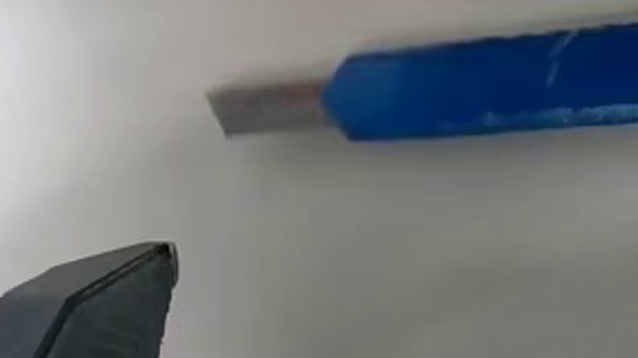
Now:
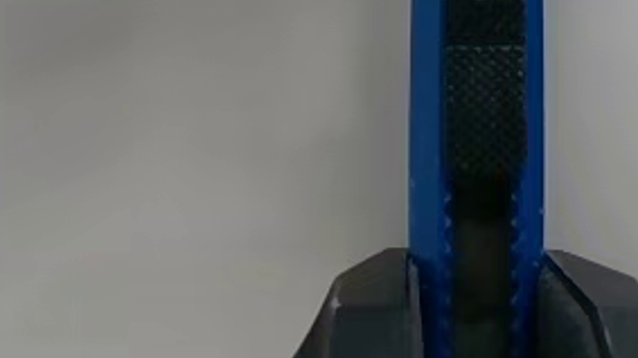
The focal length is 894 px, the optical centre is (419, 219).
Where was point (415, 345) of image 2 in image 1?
on the gripper
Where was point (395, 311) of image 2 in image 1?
on the gripper
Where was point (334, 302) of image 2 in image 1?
on the gripper
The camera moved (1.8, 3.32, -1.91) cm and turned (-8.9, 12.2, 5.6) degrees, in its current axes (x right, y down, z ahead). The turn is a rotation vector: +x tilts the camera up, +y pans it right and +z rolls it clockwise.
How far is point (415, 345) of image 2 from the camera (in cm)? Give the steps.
Match in image 1: it moves with the camera, so can't triangulate
Estimated depth ≈ 7.2 cm
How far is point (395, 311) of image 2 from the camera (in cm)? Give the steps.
Match in image 1: it moves with the camera, so can't triangulate
Estimated depth ≈ 7.7 cm
